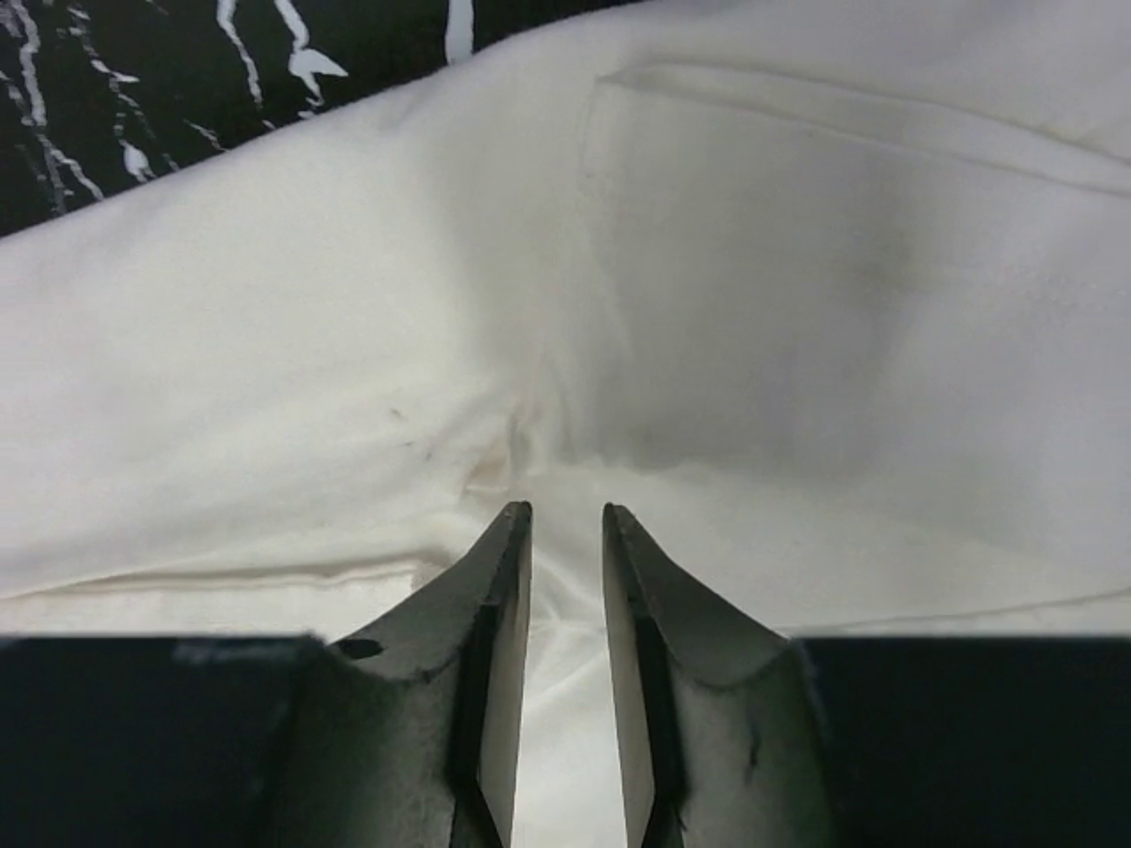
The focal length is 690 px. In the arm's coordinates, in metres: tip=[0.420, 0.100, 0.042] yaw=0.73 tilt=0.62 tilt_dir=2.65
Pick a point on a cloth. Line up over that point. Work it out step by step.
Cloth: at (764, 274)
Going straight down, the gripper lands at: (581, 493)
Offset right in the image ≈ 0.038 m
Offset up in the image ≈ 0.052 m
Image right, in the arm's axes = (cos(yaw), sin(yaw)) = (cos(0.73), sin(0.73)) = (0.745, 0.667)
Image up, in the arm's axes = (-sin(yaw), cos(yaw)) = (-0.667, 0.745)
Move = offset right × image right + offset up × image up = 0.038 × (0.745, 0.667) + 0.052 × (-0.667, 0.745) = (-0.006, 0.064) m
Goal = tip + move = (0.420, 0.100) + (-0.006, 0.064) = (0.414, 0.164) m
Length of the move = √((-0.006)² + 0.064²) = 0.064 m
Lined up before the move (within 0.02 m)? 0.064 ≥ 0.02, so no
